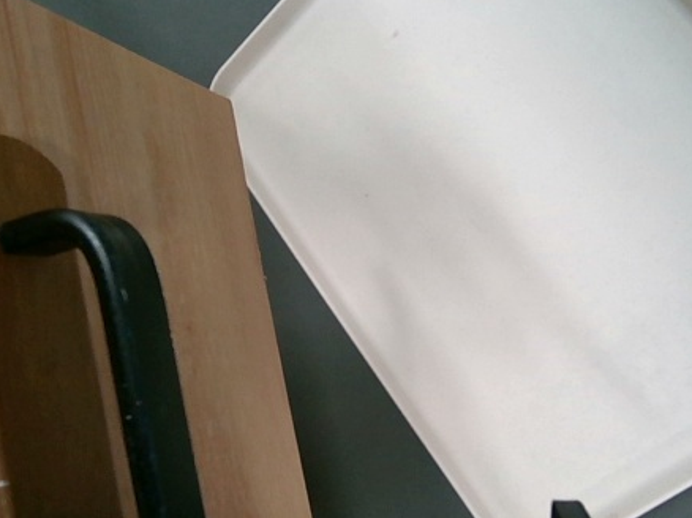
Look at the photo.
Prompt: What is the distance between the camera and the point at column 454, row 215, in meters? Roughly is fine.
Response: 0.37 m

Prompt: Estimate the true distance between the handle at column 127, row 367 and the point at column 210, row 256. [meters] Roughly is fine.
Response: 0.10 m

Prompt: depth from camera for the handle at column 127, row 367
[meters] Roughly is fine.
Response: 0.12 m

